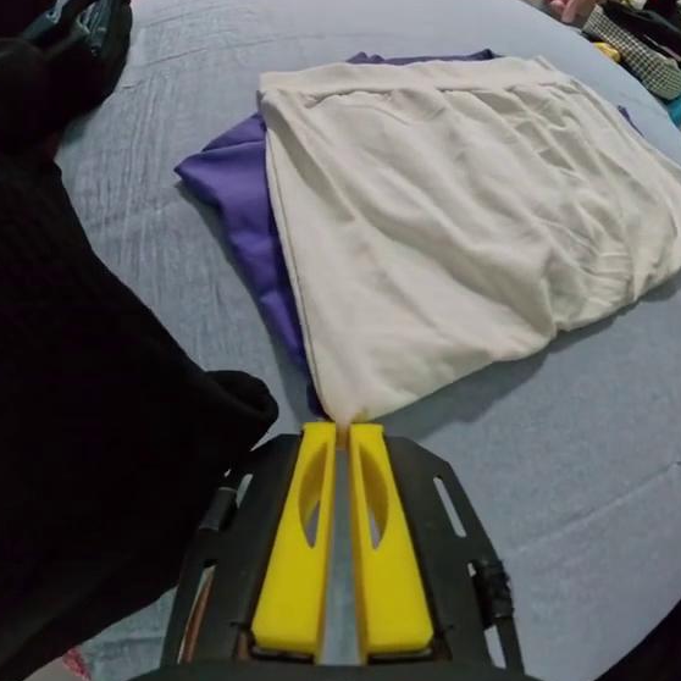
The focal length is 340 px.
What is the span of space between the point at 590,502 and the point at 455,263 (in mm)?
198

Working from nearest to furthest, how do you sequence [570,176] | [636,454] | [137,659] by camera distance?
[137,659] → [636,454] → [570,176]

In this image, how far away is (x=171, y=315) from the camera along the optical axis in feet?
0.72

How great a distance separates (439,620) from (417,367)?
0.16 m

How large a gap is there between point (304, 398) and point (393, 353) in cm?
6.1

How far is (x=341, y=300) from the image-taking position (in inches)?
8.52

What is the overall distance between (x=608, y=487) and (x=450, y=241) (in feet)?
0.71

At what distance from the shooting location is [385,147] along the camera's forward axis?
0.868 feet

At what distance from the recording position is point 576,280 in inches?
9.34

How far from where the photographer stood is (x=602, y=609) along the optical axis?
0.17 m

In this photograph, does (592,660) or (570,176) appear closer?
(592,660)

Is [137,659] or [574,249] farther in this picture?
[574,249]

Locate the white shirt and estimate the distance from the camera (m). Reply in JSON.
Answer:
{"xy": [470, 203], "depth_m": 0.257}

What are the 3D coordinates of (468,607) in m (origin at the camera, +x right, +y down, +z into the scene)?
(0.027, 0.053, 0.053)

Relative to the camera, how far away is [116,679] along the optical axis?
5.24 inches

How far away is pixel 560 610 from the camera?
0.17 meters

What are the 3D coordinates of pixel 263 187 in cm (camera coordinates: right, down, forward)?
(-5.5, -11.3, 24.2)

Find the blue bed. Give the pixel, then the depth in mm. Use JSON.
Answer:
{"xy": [580, 422], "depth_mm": 208}

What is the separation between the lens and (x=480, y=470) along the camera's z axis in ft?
0.64
